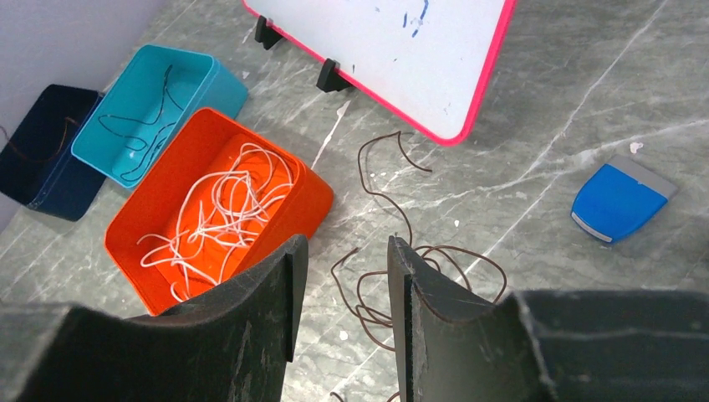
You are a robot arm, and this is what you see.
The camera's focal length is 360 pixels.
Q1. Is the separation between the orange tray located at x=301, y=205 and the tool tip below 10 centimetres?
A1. No

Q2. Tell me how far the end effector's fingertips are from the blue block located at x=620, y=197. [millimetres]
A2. 201 millimetres

